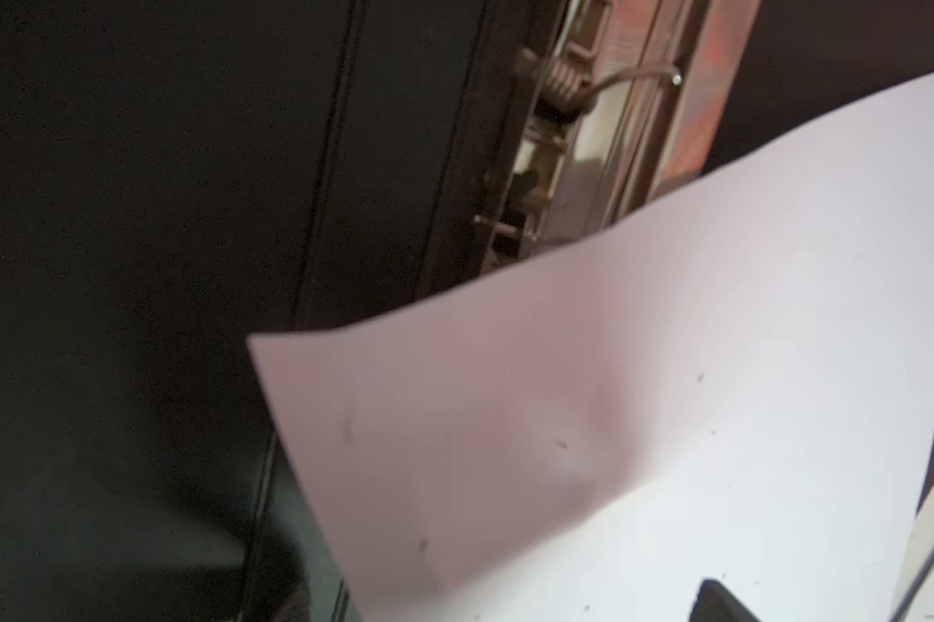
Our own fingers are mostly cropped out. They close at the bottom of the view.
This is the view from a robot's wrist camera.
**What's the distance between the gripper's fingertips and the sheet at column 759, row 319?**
roughly 9.6 centimeters

